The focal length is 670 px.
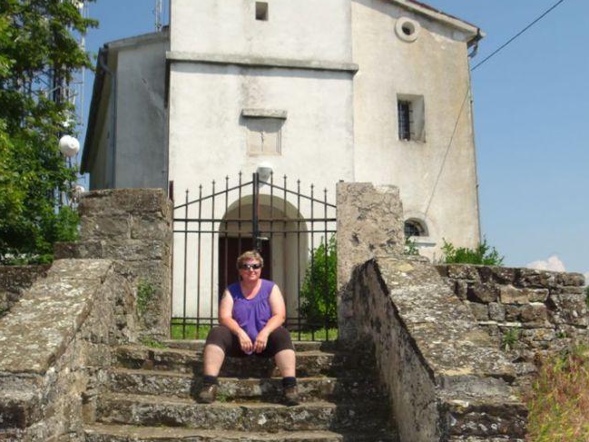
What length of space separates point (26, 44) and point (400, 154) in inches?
318

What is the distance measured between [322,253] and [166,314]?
216 inches

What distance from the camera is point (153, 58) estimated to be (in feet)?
49.8

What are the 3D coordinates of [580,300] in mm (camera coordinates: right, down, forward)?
(3017, 852, 7302)

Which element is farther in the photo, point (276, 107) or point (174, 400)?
point (276, 107)

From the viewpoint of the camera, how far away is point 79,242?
6.09 meters

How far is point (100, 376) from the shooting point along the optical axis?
185 inches

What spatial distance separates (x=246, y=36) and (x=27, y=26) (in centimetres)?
423

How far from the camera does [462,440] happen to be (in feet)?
11.2

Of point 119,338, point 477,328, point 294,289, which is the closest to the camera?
point 477,328

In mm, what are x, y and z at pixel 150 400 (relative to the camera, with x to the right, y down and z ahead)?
(-1034, 1289, 4710)

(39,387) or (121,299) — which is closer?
(39,387)

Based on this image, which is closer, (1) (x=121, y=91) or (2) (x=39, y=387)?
(2) (x=39, y=387)

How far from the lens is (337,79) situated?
13.5m

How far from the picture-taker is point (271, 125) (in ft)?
43.0

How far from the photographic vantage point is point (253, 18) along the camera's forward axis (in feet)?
43.9

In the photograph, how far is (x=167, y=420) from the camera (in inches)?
180

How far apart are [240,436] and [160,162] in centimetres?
1100

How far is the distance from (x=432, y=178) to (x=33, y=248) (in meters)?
8.79

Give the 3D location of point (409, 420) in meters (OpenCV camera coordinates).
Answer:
(0.70, 1.22, 4.09)

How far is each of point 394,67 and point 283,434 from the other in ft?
40.9

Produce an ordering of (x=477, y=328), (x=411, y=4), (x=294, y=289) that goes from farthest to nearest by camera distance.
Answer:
(x=411, y=4)
(x=294, y=289)
(x=477, y=328)

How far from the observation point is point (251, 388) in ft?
16.1
